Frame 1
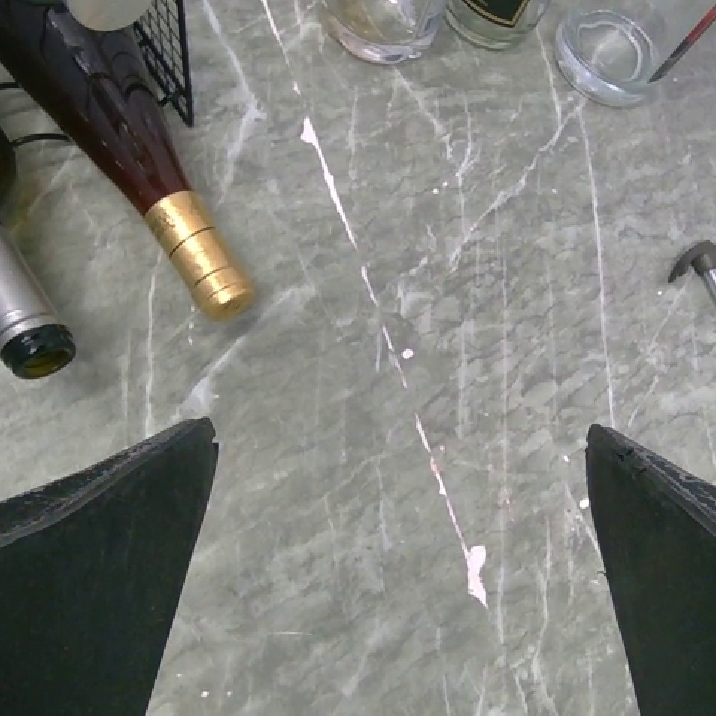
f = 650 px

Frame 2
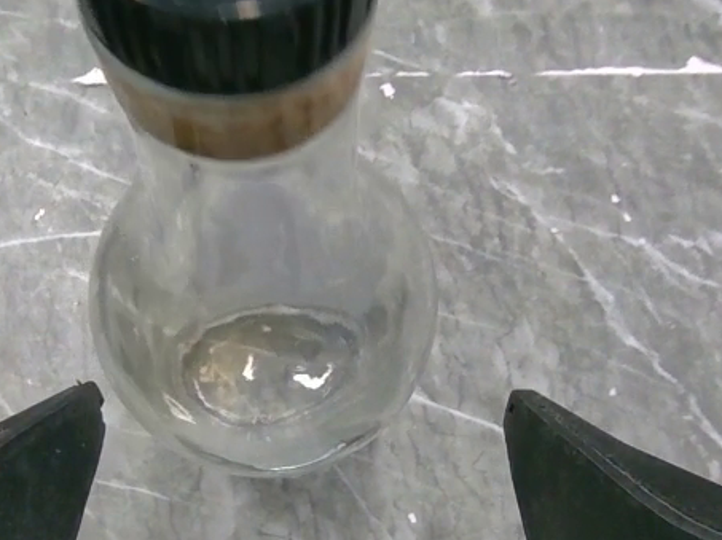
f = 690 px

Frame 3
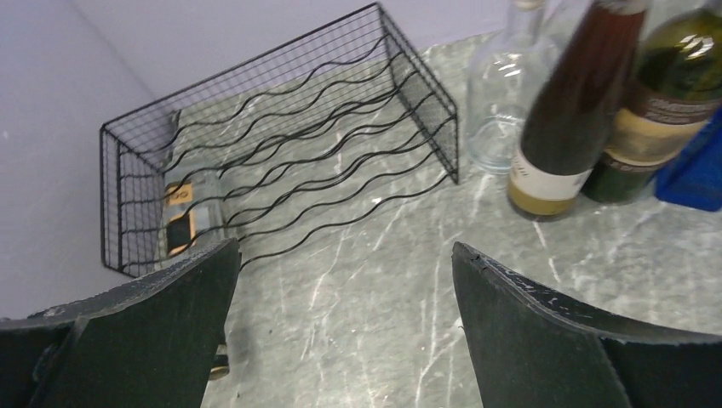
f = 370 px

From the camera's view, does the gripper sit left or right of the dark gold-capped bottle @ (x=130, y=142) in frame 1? right
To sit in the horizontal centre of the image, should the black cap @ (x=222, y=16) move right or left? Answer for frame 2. right
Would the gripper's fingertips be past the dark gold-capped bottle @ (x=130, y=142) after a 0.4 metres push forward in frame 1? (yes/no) Yes.
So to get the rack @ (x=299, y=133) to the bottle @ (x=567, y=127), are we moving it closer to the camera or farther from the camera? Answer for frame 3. closer
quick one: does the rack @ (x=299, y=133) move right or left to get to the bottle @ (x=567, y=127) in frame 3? right
